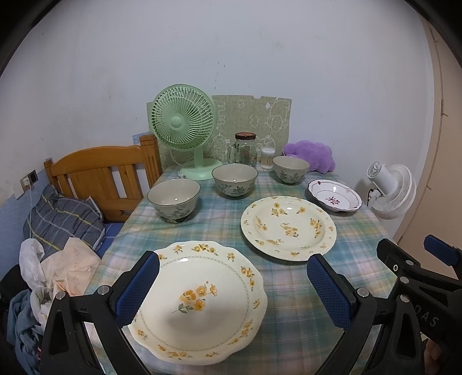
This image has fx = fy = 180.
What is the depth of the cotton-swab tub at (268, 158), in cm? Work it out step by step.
True span ≈ 8.6 cm
Opposite edges: (266, 169), (268, 147)
Span in pixels = √((268 − 266)² + (169 − 147)²) = 22 px
Depth = focal length × true span ÷ span in pixels = 180 × 8.6 ÷ 22 = 70.4 cm
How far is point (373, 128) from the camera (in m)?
0.61
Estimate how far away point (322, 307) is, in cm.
22.0
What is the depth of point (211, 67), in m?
0.53
